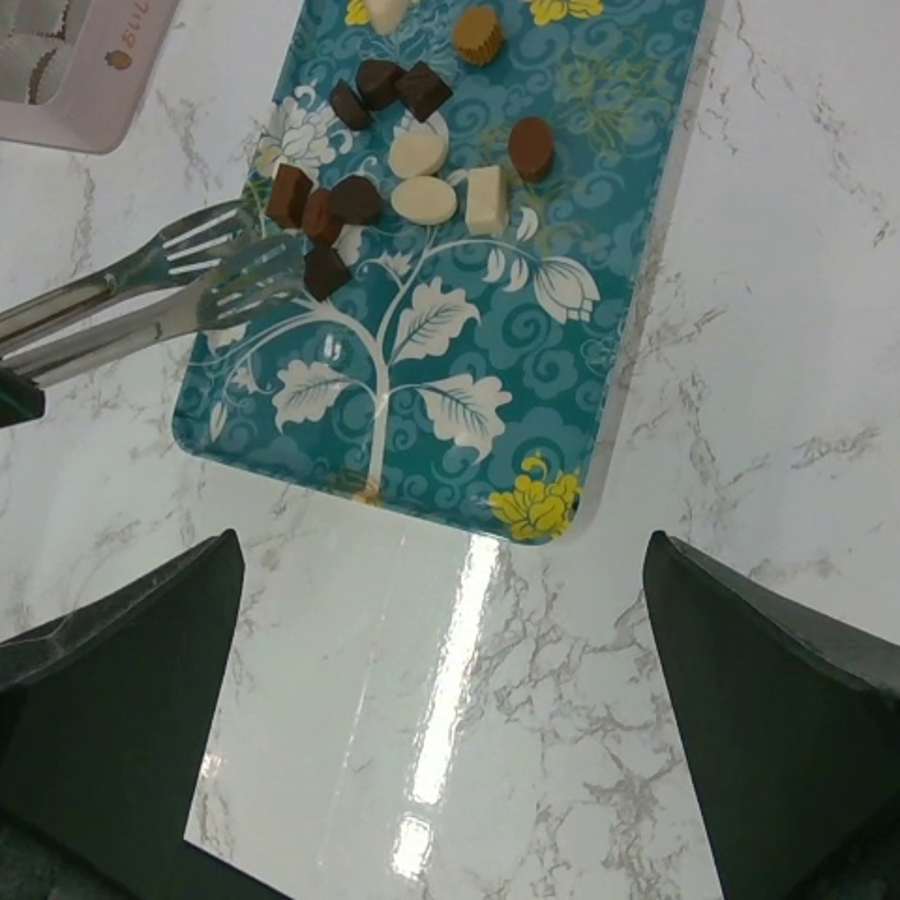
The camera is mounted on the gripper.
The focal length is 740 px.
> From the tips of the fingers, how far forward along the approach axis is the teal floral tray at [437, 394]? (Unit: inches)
8.3
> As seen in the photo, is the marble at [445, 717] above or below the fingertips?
below
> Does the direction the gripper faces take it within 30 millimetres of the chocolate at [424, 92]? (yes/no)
no
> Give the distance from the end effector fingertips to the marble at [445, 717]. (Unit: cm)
26.0
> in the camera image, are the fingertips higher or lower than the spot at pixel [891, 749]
higher
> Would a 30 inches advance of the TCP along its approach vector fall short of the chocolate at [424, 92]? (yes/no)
no
